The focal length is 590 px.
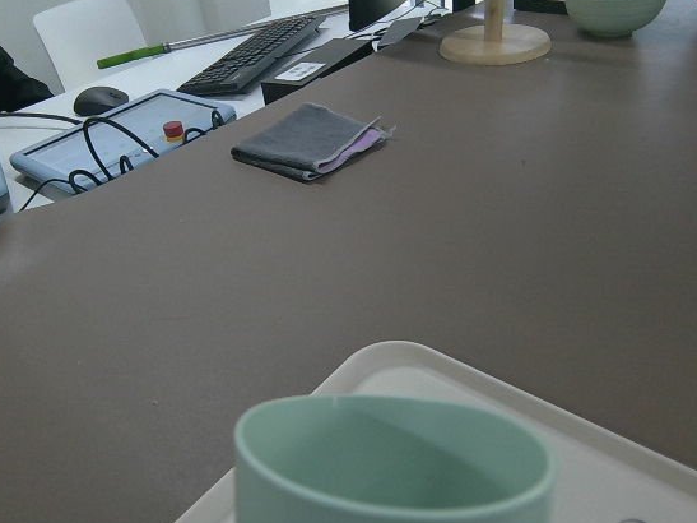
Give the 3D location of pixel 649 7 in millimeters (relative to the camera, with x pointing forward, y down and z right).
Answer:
(769, -328, 387)

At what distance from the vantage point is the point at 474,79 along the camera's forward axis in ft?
2.46

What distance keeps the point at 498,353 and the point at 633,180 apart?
247 millimetres

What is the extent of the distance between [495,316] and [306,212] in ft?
0.67

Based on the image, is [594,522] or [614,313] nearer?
[594,522]

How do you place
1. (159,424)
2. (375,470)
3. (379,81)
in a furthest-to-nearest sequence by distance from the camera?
(379,81) > (159,424) > (375,470)

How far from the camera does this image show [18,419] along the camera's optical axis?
0.36m

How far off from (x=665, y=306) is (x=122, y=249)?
1.365 feet

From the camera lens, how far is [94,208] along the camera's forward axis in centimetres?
57.1

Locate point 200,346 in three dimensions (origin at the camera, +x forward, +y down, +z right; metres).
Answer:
(0.395, 0.057, -0.099)

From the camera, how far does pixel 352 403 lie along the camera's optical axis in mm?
176

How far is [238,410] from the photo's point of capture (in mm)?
346

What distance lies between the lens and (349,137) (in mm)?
617

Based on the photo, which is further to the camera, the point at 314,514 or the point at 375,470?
the point at 375,470

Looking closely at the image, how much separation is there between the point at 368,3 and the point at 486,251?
575 millimetres

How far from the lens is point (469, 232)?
0.47 metres

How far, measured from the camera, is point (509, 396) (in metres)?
0.33

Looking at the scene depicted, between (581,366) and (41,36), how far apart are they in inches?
80.09

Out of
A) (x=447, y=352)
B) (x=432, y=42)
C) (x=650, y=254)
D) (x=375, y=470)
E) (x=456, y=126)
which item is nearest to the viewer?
(x=375, y=470)

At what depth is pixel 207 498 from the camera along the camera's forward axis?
0.29m

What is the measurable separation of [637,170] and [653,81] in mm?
223

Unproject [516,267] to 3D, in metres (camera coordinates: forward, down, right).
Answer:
(0.431, 0.004, 0.121)

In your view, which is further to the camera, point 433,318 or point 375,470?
point 433,318
